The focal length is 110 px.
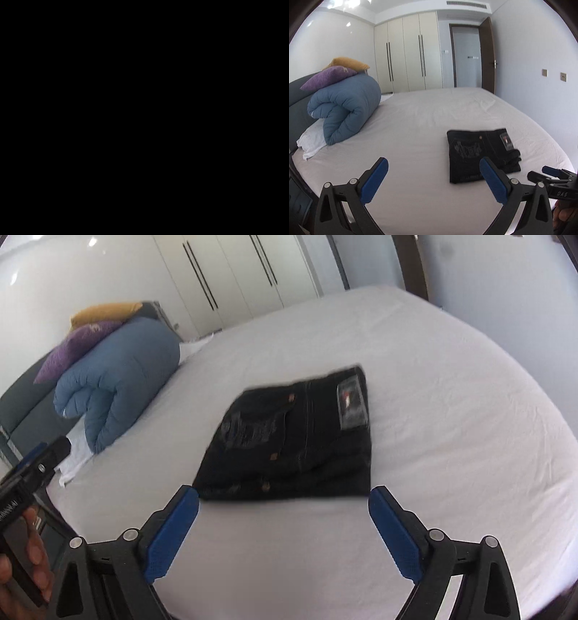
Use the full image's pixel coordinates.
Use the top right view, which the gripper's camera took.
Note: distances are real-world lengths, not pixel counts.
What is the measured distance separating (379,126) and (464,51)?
337.3 centimetres

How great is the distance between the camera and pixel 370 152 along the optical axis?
0.448 m

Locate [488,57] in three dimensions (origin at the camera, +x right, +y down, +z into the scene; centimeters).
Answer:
(130.7, -160.5, 209.7)

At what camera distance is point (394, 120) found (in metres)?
0.751

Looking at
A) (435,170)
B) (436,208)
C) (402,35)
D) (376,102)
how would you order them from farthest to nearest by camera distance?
(402,35), (376,102), (435,170), (436,208)

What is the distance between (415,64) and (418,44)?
22.16 inches

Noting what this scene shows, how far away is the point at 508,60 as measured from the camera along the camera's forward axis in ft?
5.034

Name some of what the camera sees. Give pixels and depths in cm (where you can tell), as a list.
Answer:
- yellow pillow (350, 63): 81.4 cm
- rolled blue duvet (345, 110): 54.2 cm
- white bed sheet (415, 117): 75.5 cm
- white wardrobe (408, 52): 238.5 cm
- doorway (468, 56): 288.0 cm
- purple pillow (329, 77)

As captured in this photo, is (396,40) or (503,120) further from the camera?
(396,40)

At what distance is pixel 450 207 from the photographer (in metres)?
0.227

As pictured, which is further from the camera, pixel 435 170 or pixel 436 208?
pixel 435 170

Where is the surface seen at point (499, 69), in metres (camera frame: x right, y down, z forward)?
(1.490, -1.214, 1.957)

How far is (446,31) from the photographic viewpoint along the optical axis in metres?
2.283

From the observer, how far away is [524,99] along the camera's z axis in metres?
1.394

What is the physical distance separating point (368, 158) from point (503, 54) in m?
2.672

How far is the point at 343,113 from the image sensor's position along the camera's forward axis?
0.535 m

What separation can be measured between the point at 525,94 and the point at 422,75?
2.377 meters

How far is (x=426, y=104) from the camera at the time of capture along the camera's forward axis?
3.209 feet
